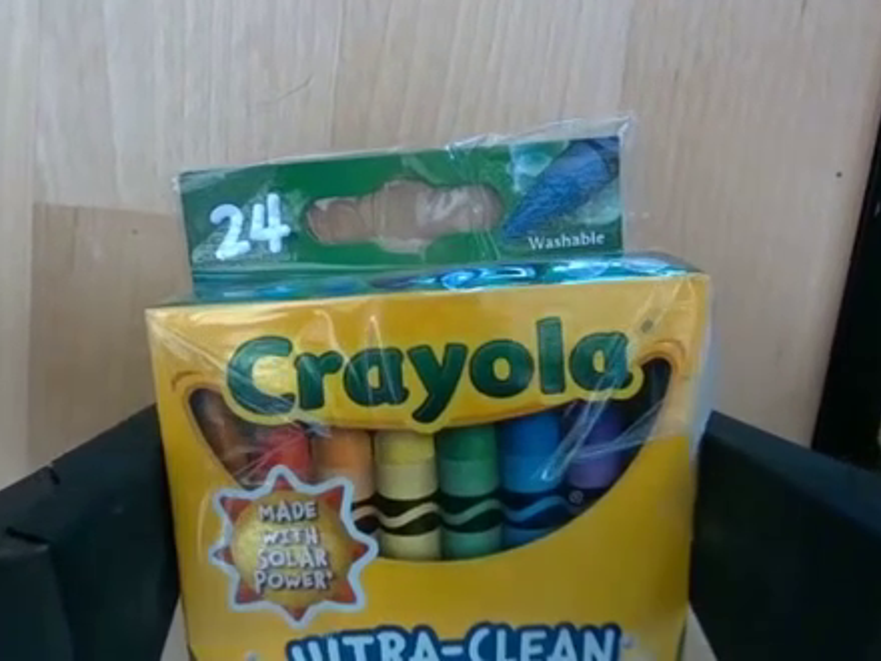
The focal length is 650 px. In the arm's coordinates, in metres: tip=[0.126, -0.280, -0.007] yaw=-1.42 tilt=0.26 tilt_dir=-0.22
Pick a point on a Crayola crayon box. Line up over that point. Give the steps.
Crayola crayon box: at (437, 449)
Going straight down, the gripper lands at: (417, 419)
Offset right in the picture: about -0.003 m
Offset up in the picture: about 0.005 m (as if seen from straight overhead; perspective puts the point's pixel below the landing spot)
Picture right, in the arm's axes = (cos(yaw), sin(yaw)) = (cos(-1.42), sin(-1.42)) = (0.150, -0.989)
Picture up, in the arm's axes = (-sin(yaw), cos(yaw)) = (0.989, 0.150)
Move = offset right * picture right + offset up * picture up = -0.003 * (0.150, -0.989) + 0.005 * (0.989, 0.150) = (0.004, 0.004) m
New position = tip + move = (0.126, -0.280) + (0.004, 0.004) = (0.130, -0.276) m
Length of the move = sqrt(0.004^2 + 0.004^2) = 0.006 m
Lined up before the move (within 0.02 m)? 0.006 < 0.02, so yes
